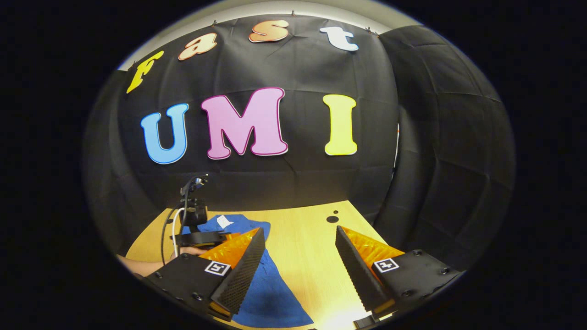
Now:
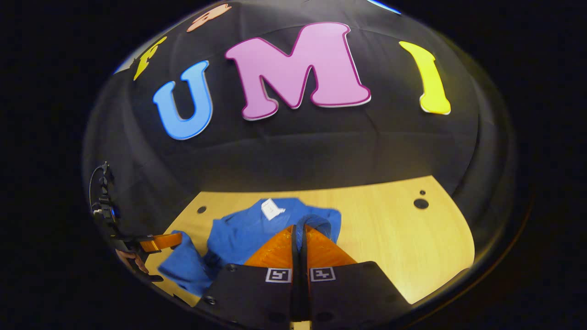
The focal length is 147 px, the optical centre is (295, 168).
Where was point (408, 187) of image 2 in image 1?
[324, 208]
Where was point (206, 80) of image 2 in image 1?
[185, 121]
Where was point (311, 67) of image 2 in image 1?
[252, 127]
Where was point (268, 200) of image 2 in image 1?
[222, 215]
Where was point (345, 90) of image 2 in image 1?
[271, 144]
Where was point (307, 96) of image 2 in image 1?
[248, 148]
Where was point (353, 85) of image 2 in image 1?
[277, 141]
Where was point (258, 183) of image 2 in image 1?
[214, 204]
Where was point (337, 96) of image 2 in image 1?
[266, 148]
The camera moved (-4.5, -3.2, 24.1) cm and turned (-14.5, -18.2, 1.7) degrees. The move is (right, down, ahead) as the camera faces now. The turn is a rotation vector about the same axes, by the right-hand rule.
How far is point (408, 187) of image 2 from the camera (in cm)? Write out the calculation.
Match in image 1: (324, 208)
Lens distortion: too large to triangulate
Estimated depth ≈ 43.5 cm
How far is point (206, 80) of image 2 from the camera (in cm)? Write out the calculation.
Match in image 1: (185, 121)
Lens distortion: too large to triangulate
Estimated depth ≈ 34.3 cm
